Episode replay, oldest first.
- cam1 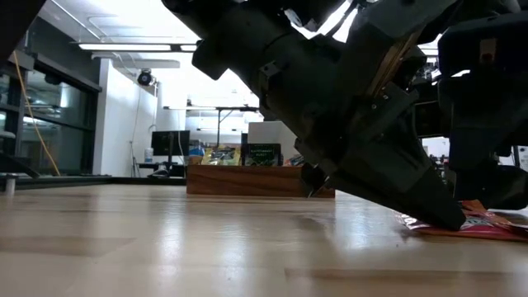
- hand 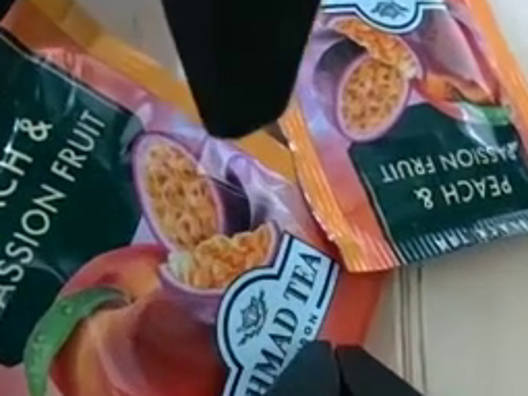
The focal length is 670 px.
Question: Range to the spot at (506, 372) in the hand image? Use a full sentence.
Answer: By my estimate, the spot at (506, 372) in the hand image is 14.2 centimetres from the camera.

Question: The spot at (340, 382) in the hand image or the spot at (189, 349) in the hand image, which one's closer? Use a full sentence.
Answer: Between the spot at (189, 349) in the hand image and the spot at (340, 382) in the hand image, the lens is nearest to the spot at (340, 382) in the hand image.

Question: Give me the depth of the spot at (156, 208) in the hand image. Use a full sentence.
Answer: The range from the camera to the spot at (156, 208) in the hand image is 11.8 centimetres.

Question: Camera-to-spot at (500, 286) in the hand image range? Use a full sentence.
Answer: The spot at (500, 286) in the hand image lies at roughly 15.0 centimetres from the camera.

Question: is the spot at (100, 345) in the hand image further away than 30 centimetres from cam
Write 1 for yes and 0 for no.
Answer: 0

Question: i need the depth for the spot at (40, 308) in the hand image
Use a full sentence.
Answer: Seen from the camera, the spot at (40, 308) in the hand image lies at a depth of 10.6 centimetres.

